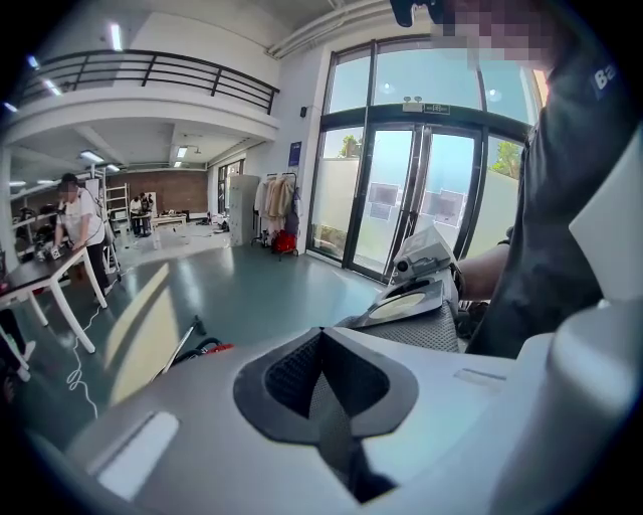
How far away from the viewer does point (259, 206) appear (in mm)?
2747

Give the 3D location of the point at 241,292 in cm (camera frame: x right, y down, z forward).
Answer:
(-97.9, 46.9, 170.1)

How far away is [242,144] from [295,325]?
4707mm

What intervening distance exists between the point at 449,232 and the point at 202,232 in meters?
6.438

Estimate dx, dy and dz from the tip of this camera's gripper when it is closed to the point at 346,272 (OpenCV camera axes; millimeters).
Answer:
(412, 264, 2501)

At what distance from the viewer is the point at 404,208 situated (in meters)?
1.934

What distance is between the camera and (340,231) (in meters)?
2.676

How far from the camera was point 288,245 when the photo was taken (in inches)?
108.65

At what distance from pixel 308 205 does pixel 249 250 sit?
1501 mm

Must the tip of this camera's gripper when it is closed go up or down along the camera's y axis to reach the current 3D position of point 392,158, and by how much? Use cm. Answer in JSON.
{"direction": "up", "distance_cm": 143.0}

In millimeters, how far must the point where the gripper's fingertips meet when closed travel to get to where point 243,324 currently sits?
1501

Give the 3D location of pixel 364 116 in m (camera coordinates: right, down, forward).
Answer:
(0.667, -2.177, 1.869)

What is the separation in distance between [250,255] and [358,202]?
7.011 ft

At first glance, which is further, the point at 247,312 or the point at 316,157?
the point at 316,157

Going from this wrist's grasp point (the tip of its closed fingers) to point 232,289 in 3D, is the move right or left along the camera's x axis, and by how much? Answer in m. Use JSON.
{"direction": "left", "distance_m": 1.124}

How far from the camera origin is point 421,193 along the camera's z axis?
176.7 cm

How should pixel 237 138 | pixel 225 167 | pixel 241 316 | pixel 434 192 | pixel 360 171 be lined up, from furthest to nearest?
1. pixel 225 167
2. pixel 237 138
3. pixel 360 171
4. pixel 434 192
5. pixel 241 316

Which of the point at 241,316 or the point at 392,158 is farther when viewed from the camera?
the point at 392,158

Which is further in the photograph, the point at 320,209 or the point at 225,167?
the point at 225,167

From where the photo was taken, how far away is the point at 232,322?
1250 millimetres

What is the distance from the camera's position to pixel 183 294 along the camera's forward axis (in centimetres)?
140.0

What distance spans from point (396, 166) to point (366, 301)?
192.4 cm

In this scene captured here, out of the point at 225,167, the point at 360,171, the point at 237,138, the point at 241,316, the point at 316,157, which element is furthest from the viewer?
the point at 225,167

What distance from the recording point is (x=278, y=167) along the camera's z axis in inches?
110.99

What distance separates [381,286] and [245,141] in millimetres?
4791

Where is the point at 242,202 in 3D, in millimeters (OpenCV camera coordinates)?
(-1830, -1182, 3185)

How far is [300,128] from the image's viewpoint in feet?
7.589
